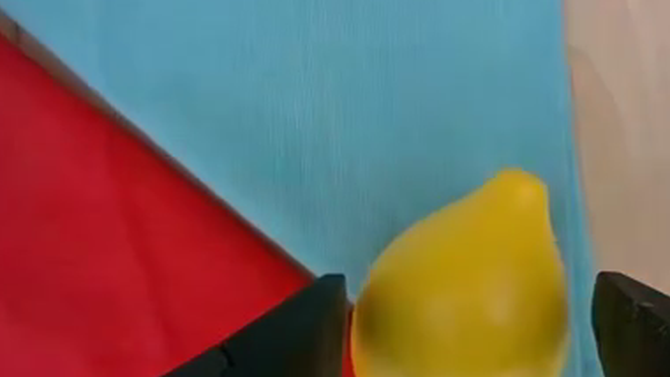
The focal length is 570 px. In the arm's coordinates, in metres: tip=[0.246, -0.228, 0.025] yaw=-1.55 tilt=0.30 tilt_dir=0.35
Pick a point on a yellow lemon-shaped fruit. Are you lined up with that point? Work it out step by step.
Yellow lemon-shaped fruit: at (459, 316)
Spot straight below the gripper: (456, 298)
Error right in the picture ≈ 0.000 m
Error up in the picture ≈ -0.001 m
Picture right, in the arm's axes = (cos(yaw), sin(yaw)) = (cos(-1.55), sin(-1.55)) = (0.021, -1.000)
Picture up, in the arm's axes = (-sin(yaw), cos(yaw)) = (1.000, 0.021)
Move = error right × picture right + error up × picture up = 0.000 × (0.021, -1.000) + (-0.001) × (1.000, 0.021) = (-0.001, 0.000) m
Target = tip + move = (0.246, -0.228) + (-0.001, 0.000) = (0.245, -0.228) m
Distance to move = √((-0.001)² + 0.000²) = 0.001 m
Lined up (within 0.02 m)? 0.001 < 0.02, so yes
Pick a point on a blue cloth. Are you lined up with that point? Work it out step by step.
Blue cloth: at (305, 18)
Spot straight below the gripper: (456, 298)
Error right in the picture ≈ -0.036 m
Error up in the picture ≈ 0.059 m
Picture right, in the arm's axes = (cos(yaw), sin(yaw)) = (cos(-1.55), sin(-1.55)) = (0.021, -1.000)
Picture up, in the arm's axes = (-sin(yaw), cos(yaw)) = (1.000, 0.021)
Move = error right × picture right + error up × picture up = -0.036 × (0.021, -1.000) + 0.059 × (1.000, 0.021) = (0.058, 0.037) m
Target = tip + move = (0.246, -0.228) + (0.058, 0.037) = (0.304, -0.191) m
Distance to move = √(0.058² + 0.037²) = 0.069 m
Lined up (within 0.02 m)? 0.069 ≥ 0.02, so no
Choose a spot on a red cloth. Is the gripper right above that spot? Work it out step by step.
Red cloth: at (48, 270)
Spot straight below the gripper: (456, 298)
Error right in the picture ≈ -0.107 m
Error up in the picture ≈ -0.003 m
Picture right, in the arm's axes = (cos(yaw), sin(yaw)) = (cos(-1.55), sin(-1.55)) = (0.021, -1.000)
Picture up, in the arm's axes = (-sin(yaw), cos(yaw)) = (1.000, 0.021)
Move = error right × picture right + error up × picture up = -0.107 × (0.021, -1.000) + (-0.003) × (1.000, 0.021) = (-0.005, 0.107) m
Target = tip + move = (0.246, -0.228) + (-0.005, 0.107) = (0.241, -0.121) m
Distance to move = √((-0.005)² + 0.107²) = 0.107 m
Lined up (within 0.02 m)? 0.107 ≥ 0.02, so no
